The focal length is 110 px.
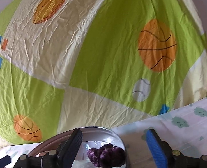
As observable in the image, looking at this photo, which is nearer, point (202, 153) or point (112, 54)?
point (202, 153)

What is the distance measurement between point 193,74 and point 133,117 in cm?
26.0

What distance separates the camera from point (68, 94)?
1.063ft

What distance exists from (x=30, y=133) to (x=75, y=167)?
1.124 feet

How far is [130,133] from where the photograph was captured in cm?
28.2

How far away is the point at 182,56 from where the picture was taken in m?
0.28

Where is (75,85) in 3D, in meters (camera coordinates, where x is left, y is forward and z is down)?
(0.084, 0.319, 0.003)

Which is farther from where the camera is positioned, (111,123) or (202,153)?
(111,123)

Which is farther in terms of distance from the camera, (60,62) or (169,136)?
(60,62)

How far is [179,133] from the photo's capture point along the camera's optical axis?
202 millimetres

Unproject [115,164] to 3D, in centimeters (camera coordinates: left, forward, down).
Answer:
(-1.4, 12.1, 10.9)

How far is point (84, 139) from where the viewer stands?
282 mm

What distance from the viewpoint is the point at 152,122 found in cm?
29.6

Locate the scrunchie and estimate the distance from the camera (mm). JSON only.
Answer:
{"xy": [107, 155], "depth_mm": 122}

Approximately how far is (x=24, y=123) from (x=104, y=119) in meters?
0.32

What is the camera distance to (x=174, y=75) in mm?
297

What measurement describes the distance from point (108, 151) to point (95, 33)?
0.28 m

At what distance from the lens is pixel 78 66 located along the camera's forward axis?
302 mm
